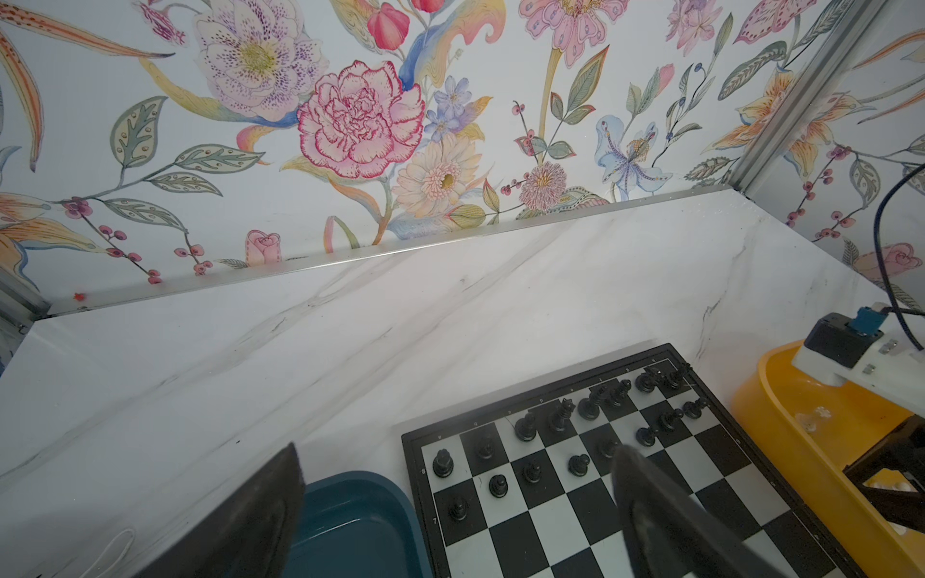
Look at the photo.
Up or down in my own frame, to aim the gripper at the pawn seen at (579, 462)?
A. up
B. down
B
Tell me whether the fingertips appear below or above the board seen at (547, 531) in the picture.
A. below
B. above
B
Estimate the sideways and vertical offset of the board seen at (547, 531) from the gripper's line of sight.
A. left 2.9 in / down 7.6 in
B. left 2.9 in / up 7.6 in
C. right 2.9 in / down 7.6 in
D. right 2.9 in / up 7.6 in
C
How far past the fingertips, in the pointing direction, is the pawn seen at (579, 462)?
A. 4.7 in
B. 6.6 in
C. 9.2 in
A
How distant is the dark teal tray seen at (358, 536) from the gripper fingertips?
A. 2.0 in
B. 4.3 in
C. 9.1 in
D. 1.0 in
C
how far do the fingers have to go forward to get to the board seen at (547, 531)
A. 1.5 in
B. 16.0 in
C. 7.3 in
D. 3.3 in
D
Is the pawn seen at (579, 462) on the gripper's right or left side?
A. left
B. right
B
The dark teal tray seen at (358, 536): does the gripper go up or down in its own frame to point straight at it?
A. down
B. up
A
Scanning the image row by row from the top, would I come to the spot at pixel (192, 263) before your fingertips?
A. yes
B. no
A
